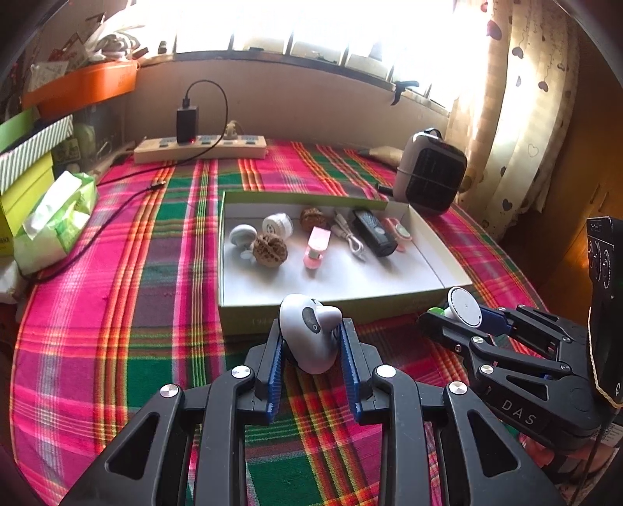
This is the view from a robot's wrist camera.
Operator: checking depth order, the spot at x=324, y=201 or the spot at x=302, y=335 nearer the camera? Reply in plain English.
Robot: The spot at x=302, y=335 is closer.
Operator: Tell me the distance from the viewpoint to the spot at x=449, y=381. Reply in plain English.
Robot: I'd say 166 mm.
Operator: Which is farther away in this picture, the spot at x=307, y=447 or the spot at x=158, y=422? Reply in plain English.
Robot: Farther: the spot at x=307, y=447
Operator: What's the depth of the spot at x=300, y=152 in this frame? Reply in plain English.
Robot: That's 472 mm.
Operator: How far is the spot at x=210, y=102 from where the picture was taken? Reply in plain English.
Robot: I'd say 428 mm.
Operator: Please determine how far apart the spot at x=300, y=152 and the spot at x=307, y=447 are. Reply in plain English.
Robot: About 500 mm, straight-line.
